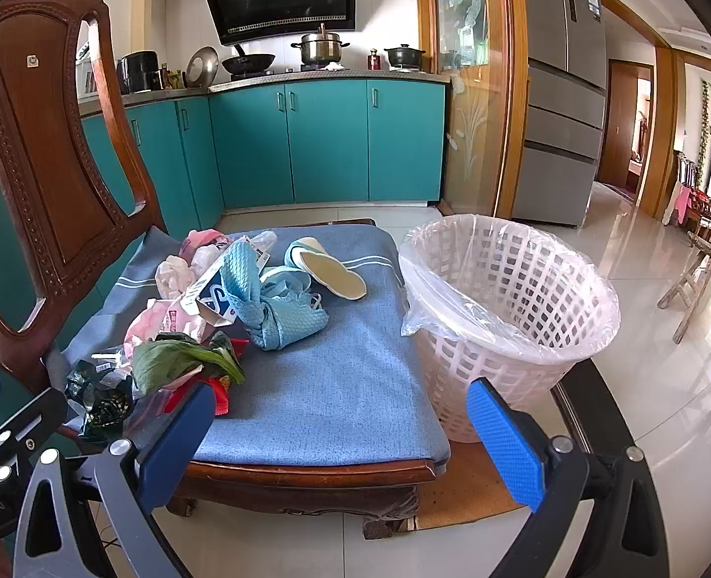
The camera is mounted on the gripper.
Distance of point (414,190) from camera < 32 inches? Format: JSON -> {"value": false}
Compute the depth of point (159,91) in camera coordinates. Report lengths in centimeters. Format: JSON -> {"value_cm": 78.7}
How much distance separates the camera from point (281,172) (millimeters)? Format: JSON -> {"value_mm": 1538}
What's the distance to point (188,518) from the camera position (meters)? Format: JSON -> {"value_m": 0.422}
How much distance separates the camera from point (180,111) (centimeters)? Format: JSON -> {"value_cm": 98.2}
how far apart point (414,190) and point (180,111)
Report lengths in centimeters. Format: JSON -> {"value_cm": 129.8}
